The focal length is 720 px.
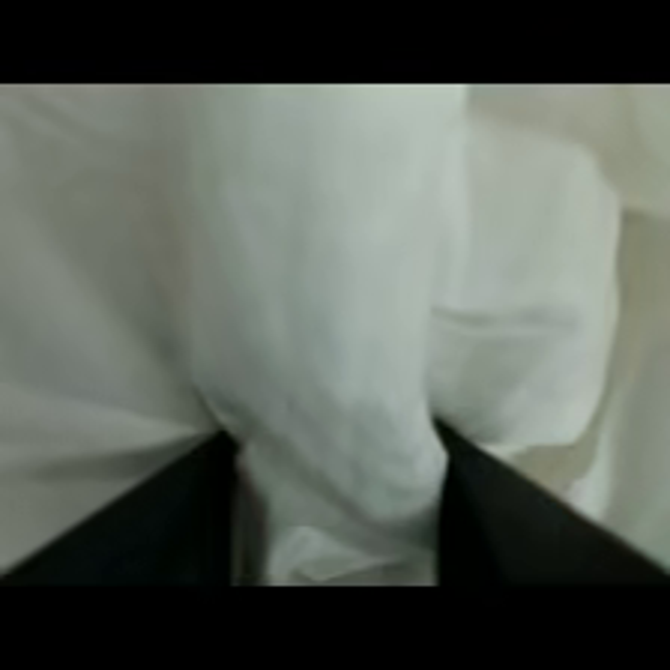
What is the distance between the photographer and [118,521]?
0.115 m
